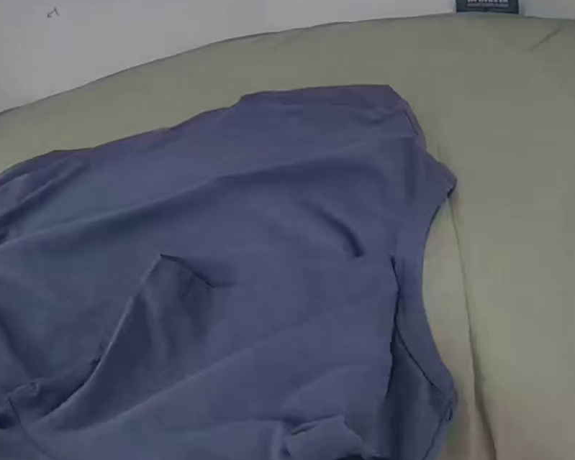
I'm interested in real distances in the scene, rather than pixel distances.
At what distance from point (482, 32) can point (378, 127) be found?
1.680ft

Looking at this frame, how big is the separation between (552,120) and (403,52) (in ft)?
1.081

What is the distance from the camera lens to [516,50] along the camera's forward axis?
561 millimetres

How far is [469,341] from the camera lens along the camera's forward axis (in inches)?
7.83

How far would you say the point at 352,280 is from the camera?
24.2 cm

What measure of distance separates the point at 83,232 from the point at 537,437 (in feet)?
1.190

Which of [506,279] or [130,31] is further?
[130,31]

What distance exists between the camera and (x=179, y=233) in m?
0.319

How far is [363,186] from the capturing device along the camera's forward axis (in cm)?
31.7

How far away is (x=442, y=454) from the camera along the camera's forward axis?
156mm

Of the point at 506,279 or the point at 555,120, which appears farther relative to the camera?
the point at 555,120

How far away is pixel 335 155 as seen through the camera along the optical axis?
342mm

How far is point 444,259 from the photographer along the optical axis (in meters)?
0.249

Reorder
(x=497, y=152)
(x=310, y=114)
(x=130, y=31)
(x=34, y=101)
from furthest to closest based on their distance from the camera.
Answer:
(x=34, y=101) > (x=130, y=31) > (x=310, y=114) > (x=497, y=152)

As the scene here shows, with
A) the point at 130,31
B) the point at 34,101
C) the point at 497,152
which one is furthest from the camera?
the point at 34,101

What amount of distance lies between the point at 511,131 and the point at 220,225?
0.288m

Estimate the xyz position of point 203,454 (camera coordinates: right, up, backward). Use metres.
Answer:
(-0.042, -0.099, -0.166)

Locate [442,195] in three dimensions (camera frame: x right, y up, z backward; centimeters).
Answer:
(11.7, 2.9, -29.5)

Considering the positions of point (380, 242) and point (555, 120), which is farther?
point (555, 120)

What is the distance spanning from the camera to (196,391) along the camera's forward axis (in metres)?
0.192

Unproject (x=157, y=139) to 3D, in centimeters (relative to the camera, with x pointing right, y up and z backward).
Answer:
(-15.3, 10.6, -46.3)

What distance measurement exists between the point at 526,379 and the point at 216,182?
0.907ft

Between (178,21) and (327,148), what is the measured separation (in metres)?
0.993
